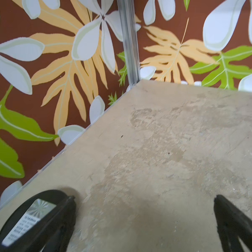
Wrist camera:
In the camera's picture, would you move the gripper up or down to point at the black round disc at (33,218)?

Down.

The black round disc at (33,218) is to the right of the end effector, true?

Nope.

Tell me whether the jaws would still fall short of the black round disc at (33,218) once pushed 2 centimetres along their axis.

Yep.

